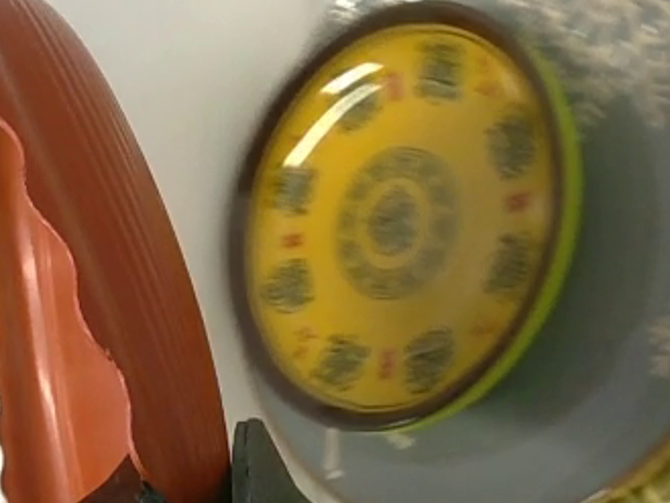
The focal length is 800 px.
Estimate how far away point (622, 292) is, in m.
0.223
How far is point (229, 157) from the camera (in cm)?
35.8
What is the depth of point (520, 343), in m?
0.241
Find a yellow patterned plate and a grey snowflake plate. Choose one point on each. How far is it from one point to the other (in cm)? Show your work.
Yellow patterned plate: at (406, 222), depth ≈ 28.6 cm
Grey snowflake plate: at (666, 74), depth ≈ 21.7 cm
Gap in the image plane ≈ 6.5 cm
Depth gap = 28.6 - 21.7 = 6.9 cm
Distance = √(gap in the image plane² + depth gap²) = √(6.5² + 6.9²) = 9.5 cm
